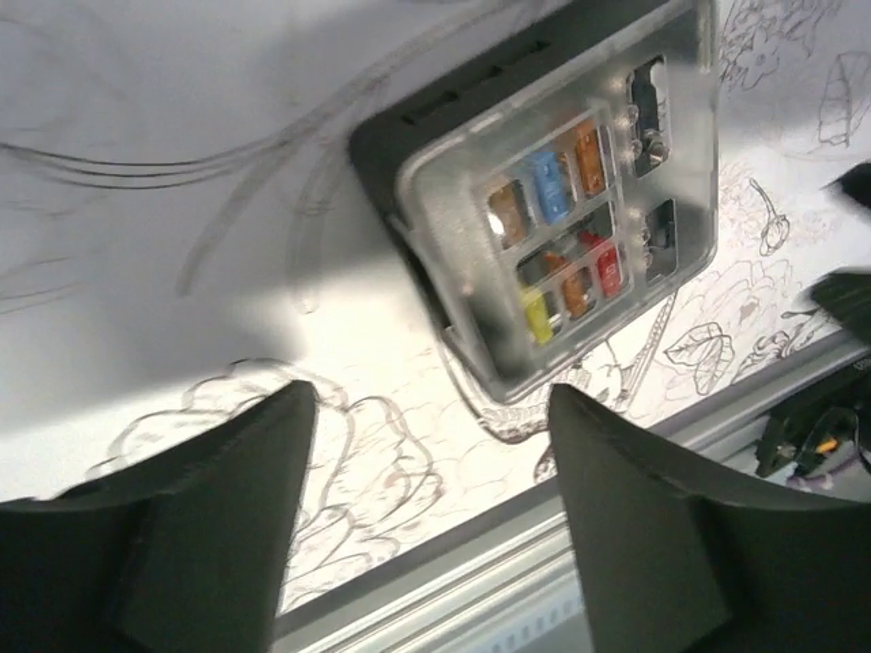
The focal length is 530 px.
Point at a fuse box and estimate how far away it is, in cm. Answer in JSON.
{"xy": [539, 182], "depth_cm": 12.4}
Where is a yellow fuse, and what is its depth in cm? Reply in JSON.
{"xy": [534, 299], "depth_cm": 14.2}
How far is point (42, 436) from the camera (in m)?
0.14
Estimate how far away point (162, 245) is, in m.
0.13
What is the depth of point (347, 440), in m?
0.19
